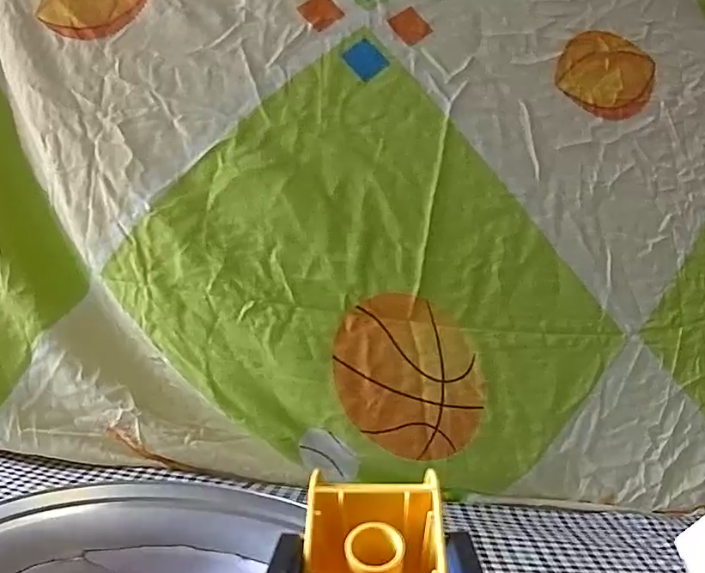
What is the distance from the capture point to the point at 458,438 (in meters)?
0.496

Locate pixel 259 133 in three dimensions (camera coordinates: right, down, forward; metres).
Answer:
(-0.087, -0.148, 0.481)

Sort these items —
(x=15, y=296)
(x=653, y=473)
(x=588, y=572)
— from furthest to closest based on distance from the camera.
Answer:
(x=653, y=473)
(x=15, y=296)
(x=588, y=572)

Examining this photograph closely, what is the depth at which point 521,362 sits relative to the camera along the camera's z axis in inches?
19.76

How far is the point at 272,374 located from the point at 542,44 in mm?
457

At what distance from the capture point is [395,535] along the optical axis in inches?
4.24

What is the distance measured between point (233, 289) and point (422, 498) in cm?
38.5

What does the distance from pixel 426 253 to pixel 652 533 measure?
1.268 ft

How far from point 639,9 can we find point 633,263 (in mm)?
345

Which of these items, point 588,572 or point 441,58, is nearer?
point 588,572

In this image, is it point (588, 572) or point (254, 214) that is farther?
point (254, 214)

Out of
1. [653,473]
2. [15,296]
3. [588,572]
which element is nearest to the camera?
[588,572]

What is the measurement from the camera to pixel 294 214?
48.2 cm

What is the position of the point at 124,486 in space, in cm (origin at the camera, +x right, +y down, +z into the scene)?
(-14.9, 12.1, 29.7)

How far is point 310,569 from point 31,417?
491 millimetres

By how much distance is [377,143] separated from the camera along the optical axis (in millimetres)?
493

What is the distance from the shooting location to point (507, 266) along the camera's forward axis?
1.647 feet

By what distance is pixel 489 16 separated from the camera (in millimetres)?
512

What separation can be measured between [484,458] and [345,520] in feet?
1.395

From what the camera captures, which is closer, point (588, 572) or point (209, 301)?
point (588, 572)

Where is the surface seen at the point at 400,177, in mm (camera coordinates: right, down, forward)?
(44, -105, 494)

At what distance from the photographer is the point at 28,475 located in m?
0.430

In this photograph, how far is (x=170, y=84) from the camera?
0.475 meters
